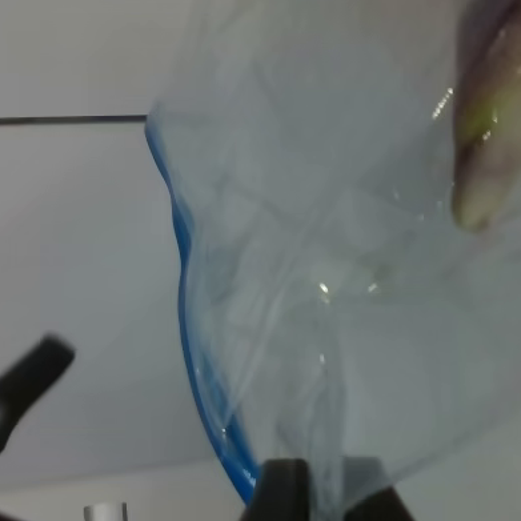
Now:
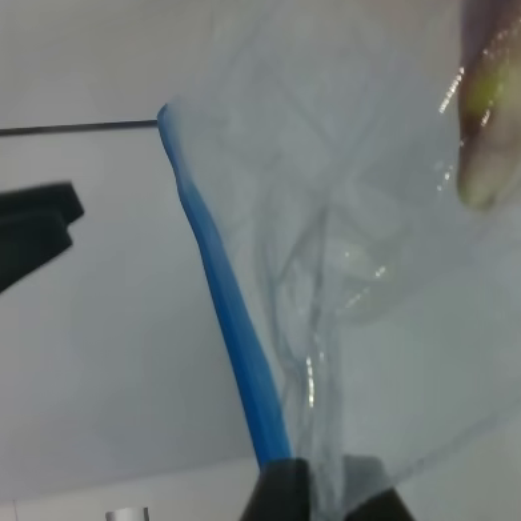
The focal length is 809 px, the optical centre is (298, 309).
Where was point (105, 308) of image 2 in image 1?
[87, 302]
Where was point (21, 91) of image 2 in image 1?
[5, 81]
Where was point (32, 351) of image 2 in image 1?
[12, 343]
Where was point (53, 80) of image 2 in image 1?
[38, 71]
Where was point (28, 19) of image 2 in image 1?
[13, 9]
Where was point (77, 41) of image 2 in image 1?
[63, 33]
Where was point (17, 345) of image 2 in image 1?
out of view
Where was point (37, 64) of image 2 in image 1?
[22, 55]
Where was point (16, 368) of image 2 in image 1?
out of view
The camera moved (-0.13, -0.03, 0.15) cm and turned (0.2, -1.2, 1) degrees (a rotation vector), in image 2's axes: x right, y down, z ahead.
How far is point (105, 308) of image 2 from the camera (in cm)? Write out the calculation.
In image 1: (87, 302)
Lens distortion: small
Without the rotation = (87, 302) rotated by (-0.2, 1.2, -1) degrees = (105, 308)
Shift in x = 105 - 105 = 0 px, too small to triangulate
Depth by eye ~ 70.5 cm
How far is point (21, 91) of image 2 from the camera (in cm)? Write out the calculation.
In image 1: (5, 81)
Lens distortion: small
Without the rotation = (5, 81) rotated by (-0.2, 1.2, -1) degrees = (20, 91)
Shift in x = 20 - 21 = -1 px, too small to triangulate
Depth by eye ~ 58.5 cm
